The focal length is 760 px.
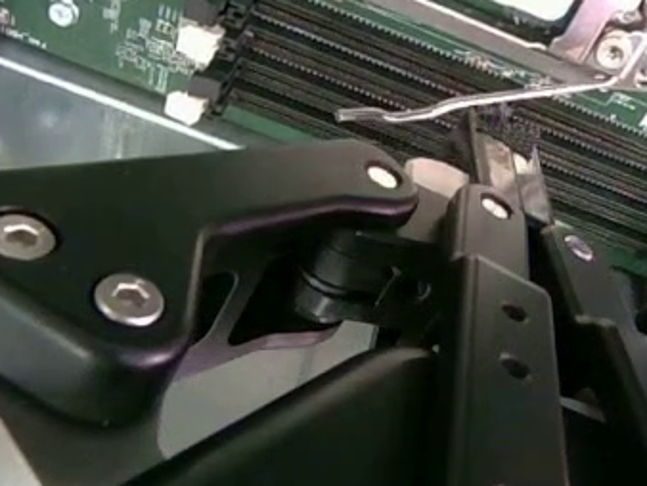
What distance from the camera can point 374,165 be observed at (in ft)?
0.391

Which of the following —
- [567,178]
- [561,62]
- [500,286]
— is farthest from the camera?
[567,178]

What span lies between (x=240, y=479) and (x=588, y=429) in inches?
1.75

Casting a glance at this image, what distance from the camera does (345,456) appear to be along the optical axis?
7.5 centimetres

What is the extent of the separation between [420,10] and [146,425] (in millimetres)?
130

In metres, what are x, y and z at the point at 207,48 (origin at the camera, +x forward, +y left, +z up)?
(0.185, 0.027, 0.047)

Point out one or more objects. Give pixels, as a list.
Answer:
- thin bent wire locking lever (462,102)

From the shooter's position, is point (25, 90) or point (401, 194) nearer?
point (401, 194)

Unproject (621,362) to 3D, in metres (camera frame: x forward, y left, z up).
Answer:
(0.094, -0.038, -0.015)

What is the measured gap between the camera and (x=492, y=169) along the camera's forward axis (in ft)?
0.465

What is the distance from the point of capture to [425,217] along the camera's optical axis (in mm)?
121

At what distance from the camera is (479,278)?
0.320 feet

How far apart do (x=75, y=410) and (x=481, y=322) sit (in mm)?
44

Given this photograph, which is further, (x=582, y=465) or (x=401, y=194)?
(x=401, y=194)

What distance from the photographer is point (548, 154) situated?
0.654ft

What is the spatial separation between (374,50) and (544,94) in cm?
4.5

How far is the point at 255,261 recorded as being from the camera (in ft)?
0.337

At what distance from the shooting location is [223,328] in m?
0.103
